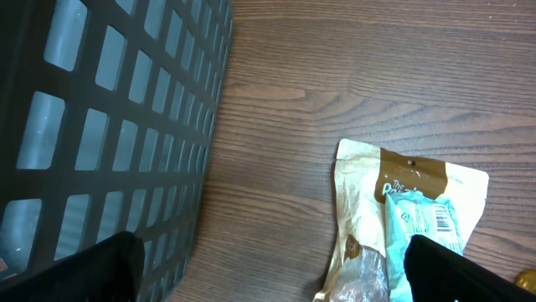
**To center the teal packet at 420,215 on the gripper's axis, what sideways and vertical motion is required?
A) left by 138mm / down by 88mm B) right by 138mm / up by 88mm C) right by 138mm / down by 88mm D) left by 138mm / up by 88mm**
C

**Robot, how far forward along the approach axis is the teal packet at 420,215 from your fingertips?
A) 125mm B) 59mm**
A

